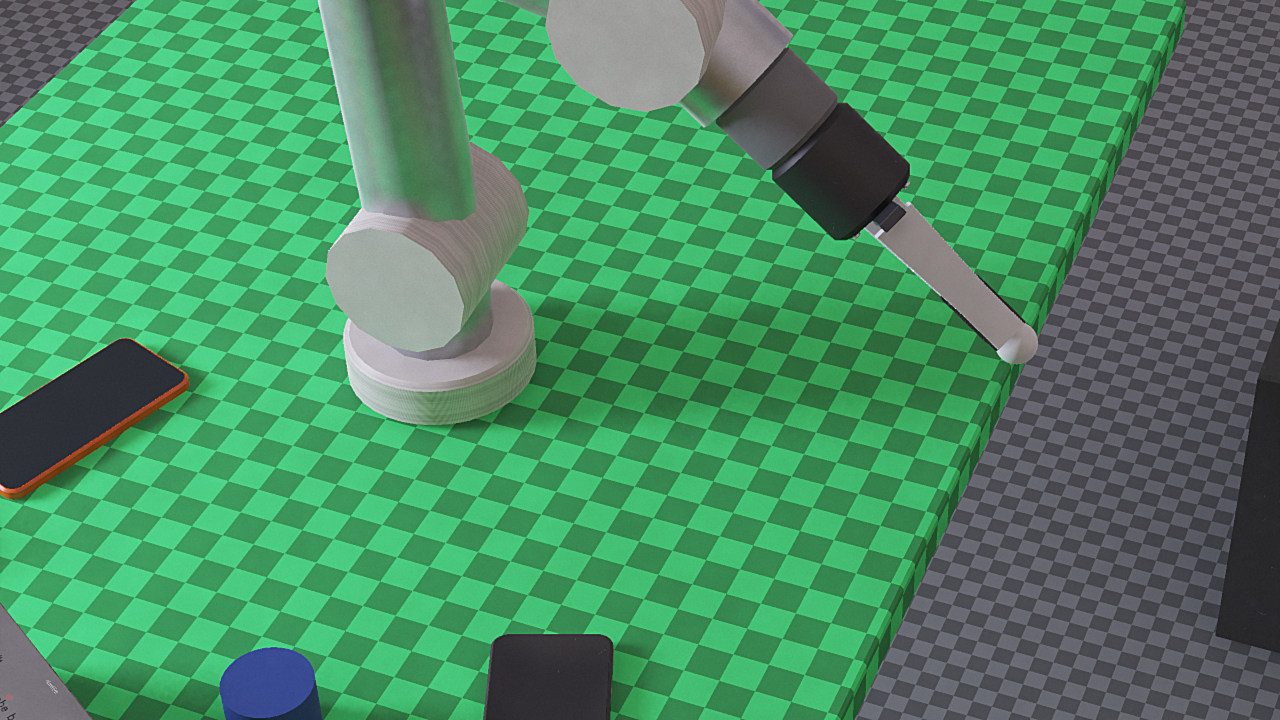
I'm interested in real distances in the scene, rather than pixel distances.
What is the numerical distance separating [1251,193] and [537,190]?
1.639m

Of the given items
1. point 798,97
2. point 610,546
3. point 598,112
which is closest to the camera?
point 798,97

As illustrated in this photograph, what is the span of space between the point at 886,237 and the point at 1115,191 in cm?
186.2

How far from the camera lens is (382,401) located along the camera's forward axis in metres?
1.527

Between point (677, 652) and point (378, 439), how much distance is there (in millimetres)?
259

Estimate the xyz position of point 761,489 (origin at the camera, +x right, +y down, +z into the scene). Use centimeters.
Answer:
(7.2, 7.7, 147.7)

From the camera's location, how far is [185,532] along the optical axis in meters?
1.467

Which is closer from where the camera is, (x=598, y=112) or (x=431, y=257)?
(x=431, y=257)

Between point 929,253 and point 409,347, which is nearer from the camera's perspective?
point 929,253

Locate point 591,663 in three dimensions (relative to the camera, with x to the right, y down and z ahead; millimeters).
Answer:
(-27, 167, 1363)

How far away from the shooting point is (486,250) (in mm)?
1484

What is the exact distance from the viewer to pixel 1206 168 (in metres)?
3.164

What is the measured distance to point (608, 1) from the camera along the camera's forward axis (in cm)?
131.1

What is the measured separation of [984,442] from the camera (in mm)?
1536

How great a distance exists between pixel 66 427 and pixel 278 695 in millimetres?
307

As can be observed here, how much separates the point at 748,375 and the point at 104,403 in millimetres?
403

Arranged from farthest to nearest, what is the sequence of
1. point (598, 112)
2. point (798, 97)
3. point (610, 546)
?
point (598, 112) > point (610, 546) > point (798, 97)

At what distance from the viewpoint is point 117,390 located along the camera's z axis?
1.555m

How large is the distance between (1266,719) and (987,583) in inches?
12.70

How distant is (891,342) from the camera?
5.174ft

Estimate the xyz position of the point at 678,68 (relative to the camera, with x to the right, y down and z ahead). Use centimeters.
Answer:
(2.1, -15.5, 132.1)

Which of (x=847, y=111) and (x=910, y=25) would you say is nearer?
(x=847, y=111)

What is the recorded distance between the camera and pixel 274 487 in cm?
149.4
